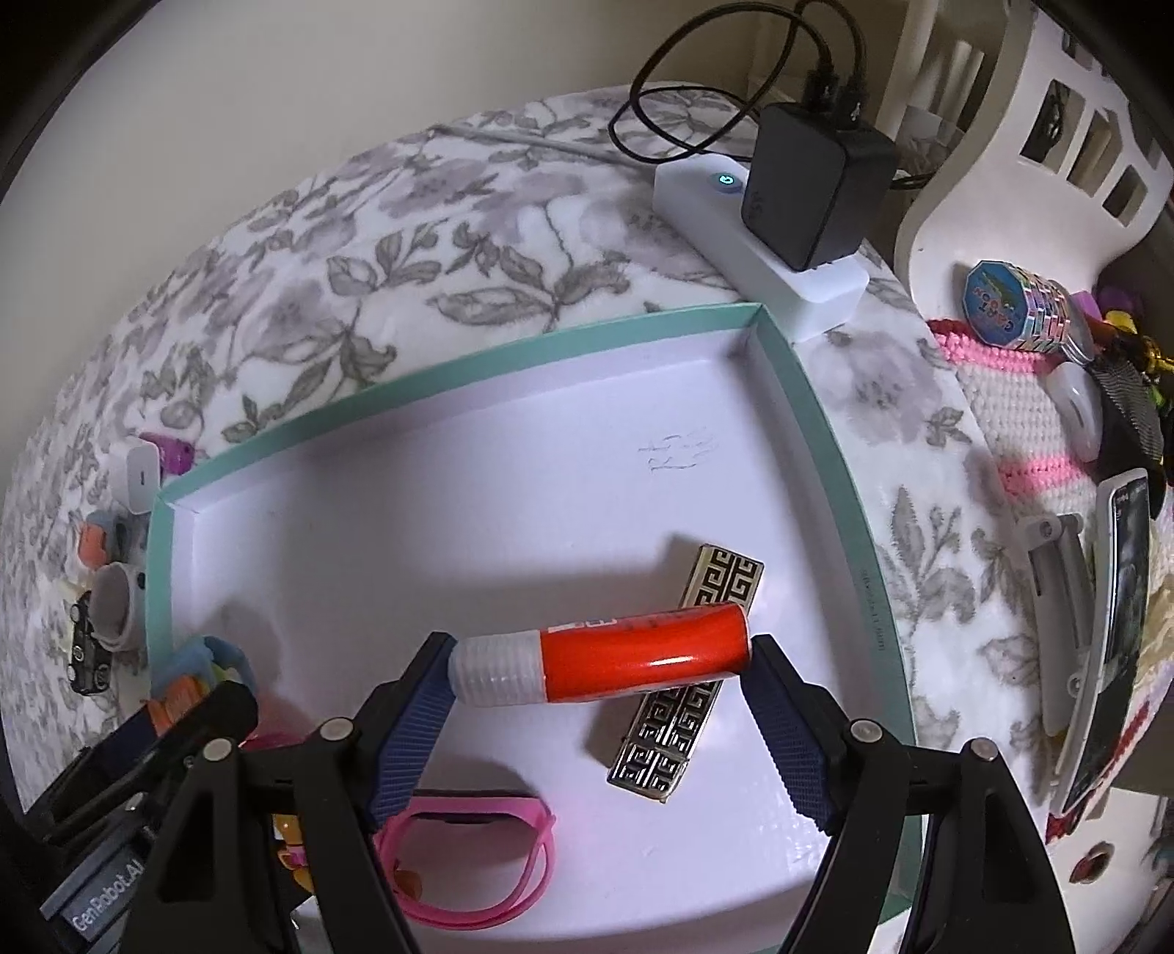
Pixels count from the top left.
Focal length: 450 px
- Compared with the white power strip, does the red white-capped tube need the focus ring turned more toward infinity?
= no
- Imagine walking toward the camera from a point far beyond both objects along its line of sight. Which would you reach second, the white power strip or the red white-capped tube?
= the red white-capped tube
